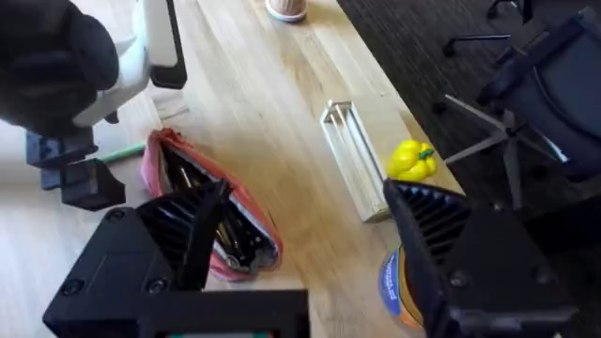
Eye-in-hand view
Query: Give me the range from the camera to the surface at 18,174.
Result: Maybe 449 mm.
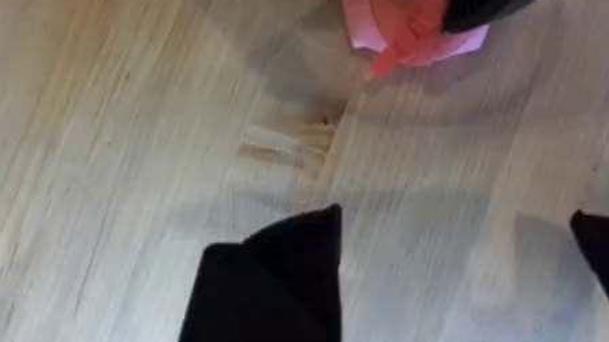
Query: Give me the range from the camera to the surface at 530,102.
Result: Maybe 268 mm.
